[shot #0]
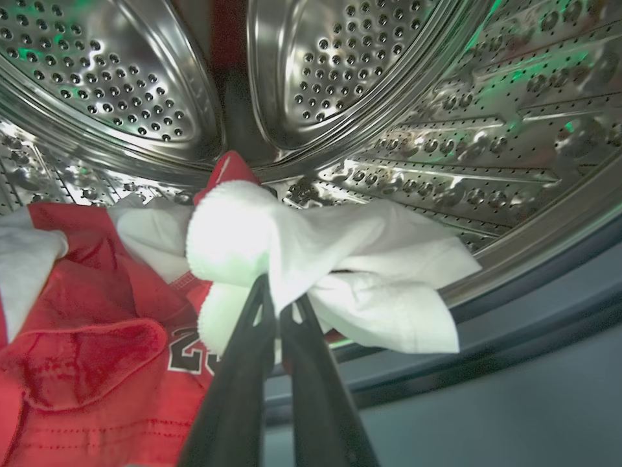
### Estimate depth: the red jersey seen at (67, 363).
Approx. 0.114 m.

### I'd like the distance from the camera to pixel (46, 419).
Approx. 0.098 m.

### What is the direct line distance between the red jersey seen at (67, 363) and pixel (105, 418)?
Approx. 0.027 m.

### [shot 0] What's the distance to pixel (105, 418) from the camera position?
Approx. 0.108 m.

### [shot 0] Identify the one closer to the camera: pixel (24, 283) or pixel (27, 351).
Pixel (27, 351).

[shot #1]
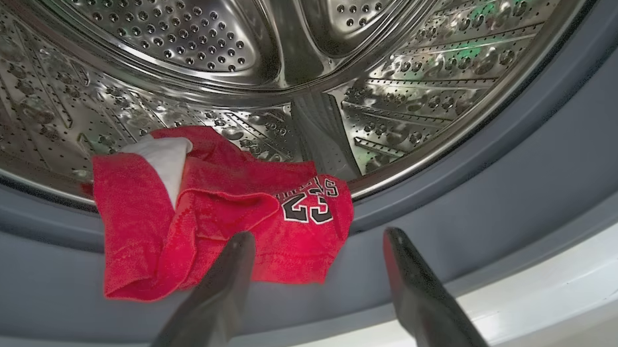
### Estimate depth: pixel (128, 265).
Approx. 0.148 m.

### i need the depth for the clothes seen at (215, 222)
Approx. 0.172 m.

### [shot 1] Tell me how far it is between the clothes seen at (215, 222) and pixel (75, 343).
Approx. 0.074 m.

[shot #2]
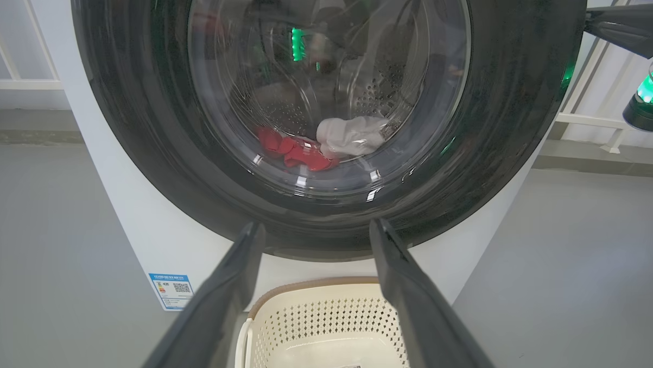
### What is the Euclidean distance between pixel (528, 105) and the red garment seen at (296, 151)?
Approx. 0.280 m.

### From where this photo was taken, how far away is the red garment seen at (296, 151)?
Approx. 0.385 m.

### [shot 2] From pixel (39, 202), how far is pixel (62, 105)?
Approx. 0.572 m.

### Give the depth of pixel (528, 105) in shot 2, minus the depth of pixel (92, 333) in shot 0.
0.136 m.

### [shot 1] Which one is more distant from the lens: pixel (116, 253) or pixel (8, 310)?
Pixel (116, 253).

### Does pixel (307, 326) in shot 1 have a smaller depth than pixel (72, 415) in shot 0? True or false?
False.

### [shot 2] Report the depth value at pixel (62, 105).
Approx. 1.030 m.

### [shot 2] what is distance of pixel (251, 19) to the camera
Approx. 0.280 m.

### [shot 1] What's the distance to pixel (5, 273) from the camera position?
Approx. 0.129 m.

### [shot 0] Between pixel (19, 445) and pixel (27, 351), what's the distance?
Approx. 0.033 m.

